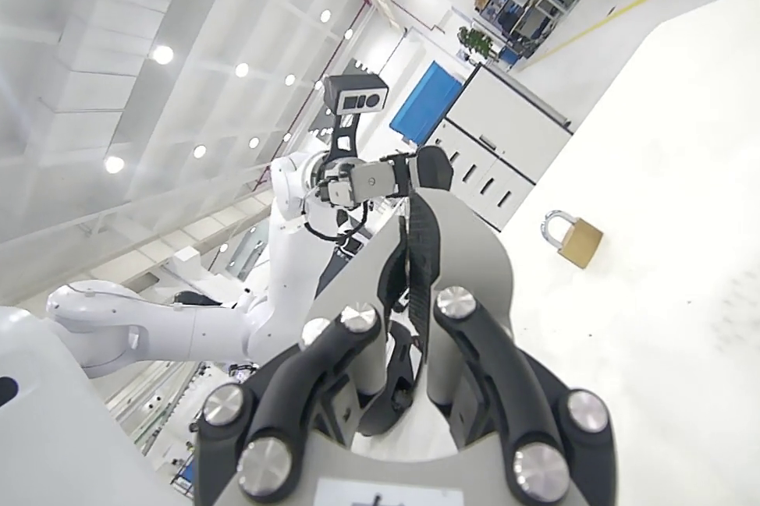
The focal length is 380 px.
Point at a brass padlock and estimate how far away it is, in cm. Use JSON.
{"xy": [581, 241], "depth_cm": 38.4}
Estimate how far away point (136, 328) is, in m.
0.501
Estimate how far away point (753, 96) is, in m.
0.295
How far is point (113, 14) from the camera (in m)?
2.767
